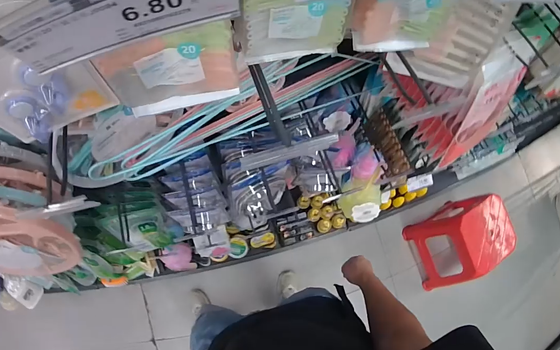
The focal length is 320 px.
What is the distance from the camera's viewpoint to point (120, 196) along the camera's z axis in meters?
0.758

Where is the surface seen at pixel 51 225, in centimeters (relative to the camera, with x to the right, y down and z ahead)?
(-37.5, 9.7, 43.4)

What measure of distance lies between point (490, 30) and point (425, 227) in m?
1.347

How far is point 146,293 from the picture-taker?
1.440 metres

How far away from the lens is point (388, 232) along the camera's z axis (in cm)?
155.7

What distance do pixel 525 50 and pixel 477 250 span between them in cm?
100.7

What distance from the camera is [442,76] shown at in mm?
432

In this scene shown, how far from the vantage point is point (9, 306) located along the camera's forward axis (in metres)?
1.070

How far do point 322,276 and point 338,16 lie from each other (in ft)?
4.560

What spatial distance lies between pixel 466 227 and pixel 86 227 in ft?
4.508

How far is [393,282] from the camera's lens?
157.5 cm

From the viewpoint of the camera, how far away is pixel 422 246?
4.763 ft

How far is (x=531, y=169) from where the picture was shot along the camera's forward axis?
176.1 centimetres

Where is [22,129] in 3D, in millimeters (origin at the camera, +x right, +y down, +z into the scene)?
(-247, -37, 235)

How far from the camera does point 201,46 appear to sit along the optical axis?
0.758ft

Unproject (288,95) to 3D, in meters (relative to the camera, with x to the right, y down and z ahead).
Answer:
(0.019, -0.171, 0.684)
